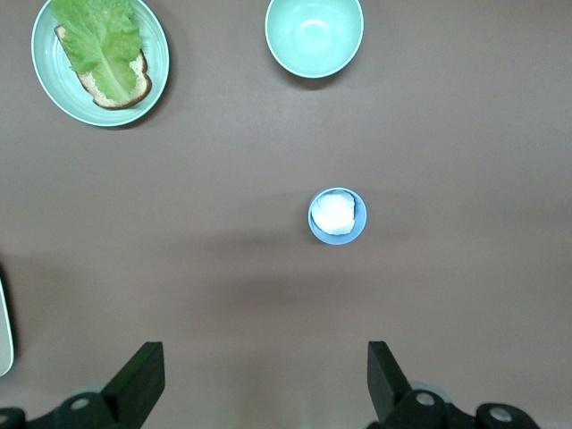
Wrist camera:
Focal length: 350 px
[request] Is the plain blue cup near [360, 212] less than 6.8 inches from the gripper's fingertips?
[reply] No
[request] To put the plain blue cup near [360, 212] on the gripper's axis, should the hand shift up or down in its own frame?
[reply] Up
